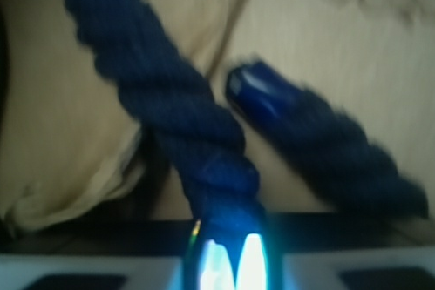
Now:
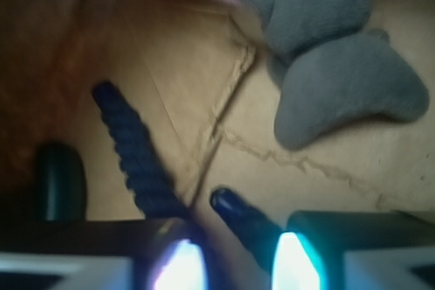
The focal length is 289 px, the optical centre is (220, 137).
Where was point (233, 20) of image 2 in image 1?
out of view
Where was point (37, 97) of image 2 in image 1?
out of view
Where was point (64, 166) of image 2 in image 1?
out of view
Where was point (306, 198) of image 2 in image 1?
[415, 68]
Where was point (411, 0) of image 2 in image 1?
out of view
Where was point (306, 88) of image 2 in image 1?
out of view
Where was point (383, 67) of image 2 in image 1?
out of view
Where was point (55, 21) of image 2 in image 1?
out of view
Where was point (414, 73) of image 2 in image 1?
out of view
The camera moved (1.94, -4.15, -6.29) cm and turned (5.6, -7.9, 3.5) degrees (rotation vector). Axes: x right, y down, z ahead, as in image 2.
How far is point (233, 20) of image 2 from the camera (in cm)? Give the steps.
Match in image 1: out of view, so can't triangulate
Depth ≈ 12.9 cm
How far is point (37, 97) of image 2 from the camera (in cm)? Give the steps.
Match in image 1: out of view, so can't triangulate
Depth ≈ 15.7 cm
